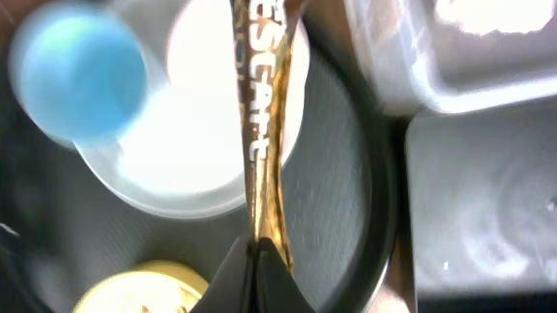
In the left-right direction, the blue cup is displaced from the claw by ten centimetres to the left.
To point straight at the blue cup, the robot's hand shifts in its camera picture up.
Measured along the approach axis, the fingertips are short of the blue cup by eleven centimetres.
